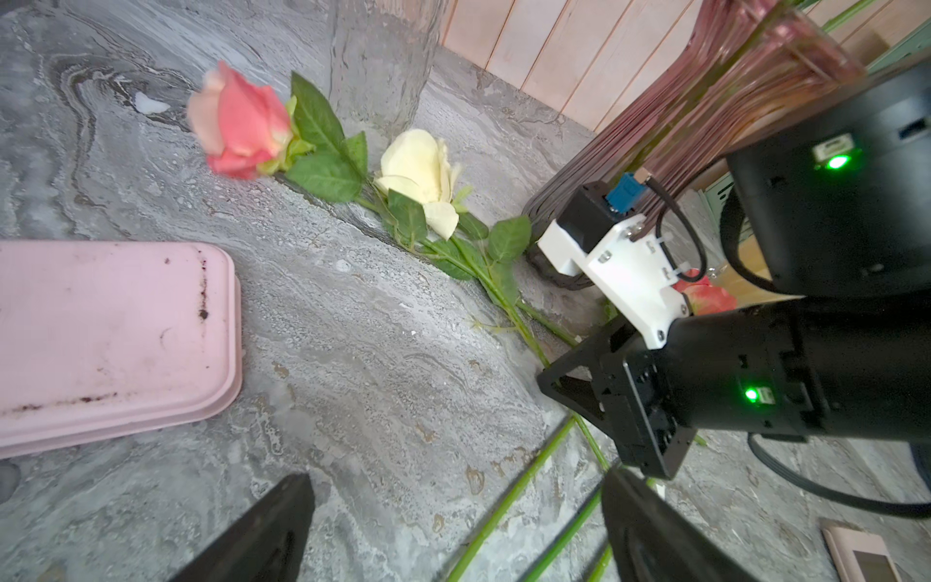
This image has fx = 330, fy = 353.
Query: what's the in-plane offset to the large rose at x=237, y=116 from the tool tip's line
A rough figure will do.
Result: Move 0.13 m left and 0.09 m up to align with the large rose at x=237, y=116.
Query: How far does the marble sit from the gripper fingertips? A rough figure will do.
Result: Around 0.13 m to the marble.
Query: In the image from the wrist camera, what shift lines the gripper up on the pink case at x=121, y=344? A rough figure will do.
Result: I'd say 0.16 m left and 0.00 m up.
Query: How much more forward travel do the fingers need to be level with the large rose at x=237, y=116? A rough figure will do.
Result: Something like 0.16 m.
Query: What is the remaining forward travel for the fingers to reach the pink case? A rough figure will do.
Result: Estimated 0.06 m.
